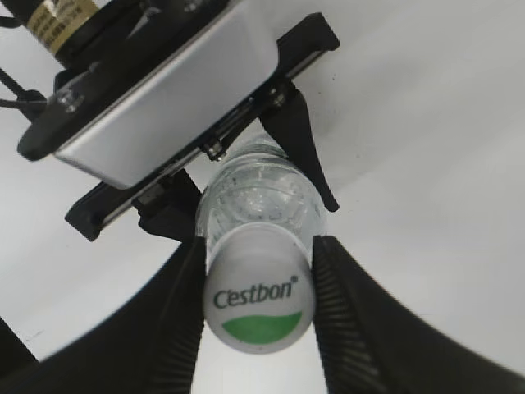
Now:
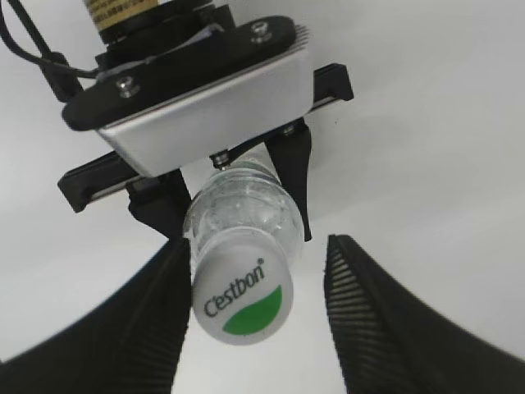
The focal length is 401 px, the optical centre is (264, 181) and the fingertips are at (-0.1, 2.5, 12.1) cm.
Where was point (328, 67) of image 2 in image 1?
[304, 21]
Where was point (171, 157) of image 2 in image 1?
[139, 160]
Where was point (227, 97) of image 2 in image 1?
[175, 78]
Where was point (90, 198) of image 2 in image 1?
[101, 223]
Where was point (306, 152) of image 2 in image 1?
[305, 119]
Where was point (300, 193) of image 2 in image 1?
[312, 165]
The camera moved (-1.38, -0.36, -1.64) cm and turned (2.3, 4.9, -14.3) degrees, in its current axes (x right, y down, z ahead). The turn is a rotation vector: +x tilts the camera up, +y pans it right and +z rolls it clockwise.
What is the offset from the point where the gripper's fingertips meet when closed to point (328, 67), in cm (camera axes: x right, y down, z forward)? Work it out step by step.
In image 1: (304, 21)
Lens distortion: small
With the camera's turn undone = (304, 21) rotated by (-2.3, -4.9, 14.3) degrees = (305, 51)
Parallax in x = 305 - 328 = -23 px
Pixels from centre = 305 - 264 = 41 px
Depth = (focal length × move right - pixels from centre × move ahead) / parallax = (401 × (-1.38) - 41 × (-1.64)) / (-23) = (-553.38 - (-67.24)) / (-23) = -486.14 / (-23) = 21.1 cm
Right of the camera = (x - centre x) × depth / focal length = (328 - 264) × 21.1 / 401 = 3.4 cm
Down from the camera = (y - centre y) × depth / focal length = (67 - 181) × 21.1 / 401 = -6.0 cm
From the fingertips = (right, down, depth) - fingertips = (3.4, -6.0, 21.1) - (-0.1, 2.5, 12.1) = (3.5, -8.5, 9.0) cm
Would the fingertips close on that exact spot? no
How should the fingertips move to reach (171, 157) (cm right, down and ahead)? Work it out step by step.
In image 1: (139, 160)
Lens distortion: small
With the camera's turn undone = (139, 160) rotated by (-2.3, -4.9, 14.3) degrees = (108, 140)
Parallax in x = 108 - 171 = -63 px
Pixels from centre = 108 - 264 = -156 px
Depth = (focal length × move right - pixels from centre × move ahead) / parallax = (401 × (-1.38) - (-156) × (-1.64)) / (-63) = (-553.38 - 255.84) / (-63) = -809.22 / (-63) = 12.8 cm
Right of the camera = (x - centre x) × depth / focal length = (171 - 264) × 12.8 / 401 = -3.0 cm
Down from the camera = (y - centre y) × depth / focal length = (157 - 181) × 12.8 / 401 = -0.8 cm
From the fingertips = (right, down, depth) - fingertips = (-3.0, -0.8, 12.8) - (-0.1, 2.5, 12.1) = (-2.9, -3.3, 0.7) cm
Would the fingertips close on that exact spot? no
